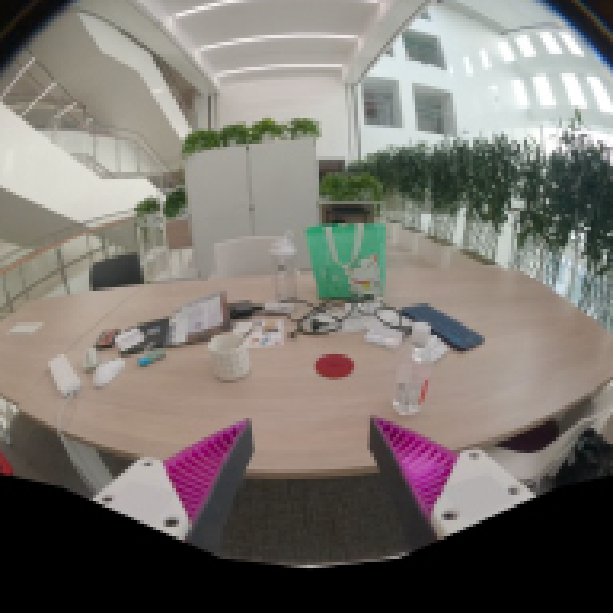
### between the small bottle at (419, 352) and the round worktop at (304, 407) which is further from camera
the round worktop

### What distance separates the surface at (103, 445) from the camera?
around 38.3 cm

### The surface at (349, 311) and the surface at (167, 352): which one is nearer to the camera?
the surface at (167, 352)

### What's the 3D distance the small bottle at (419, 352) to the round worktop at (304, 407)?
around 23.7 cm

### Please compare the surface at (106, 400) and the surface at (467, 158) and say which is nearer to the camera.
the surface at (106, 400)

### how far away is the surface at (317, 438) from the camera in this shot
around 43.5 cm

